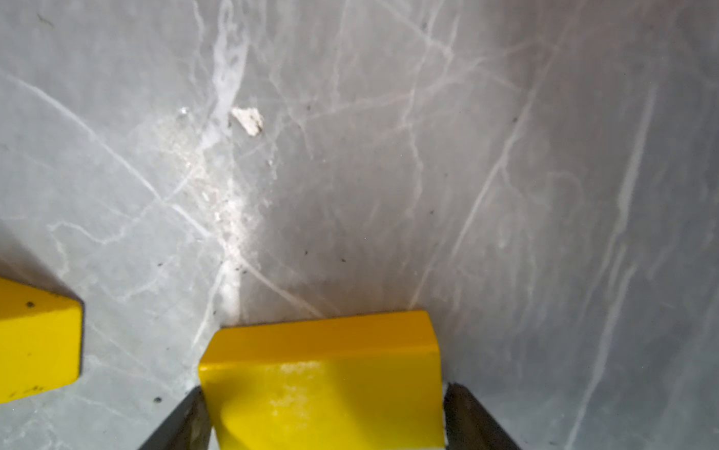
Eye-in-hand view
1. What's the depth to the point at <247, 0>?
roughly 7.2 cm
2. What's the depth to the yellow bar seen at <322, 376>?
roughly 8.6 cm
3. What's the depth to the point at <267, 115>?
roughly 8.1 cm
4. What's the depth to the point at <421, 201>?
roughly 8.8 cm
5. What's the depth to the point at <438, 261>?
roughly 9.4 cm
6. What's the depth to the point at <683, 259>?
roughly 9.4 cm
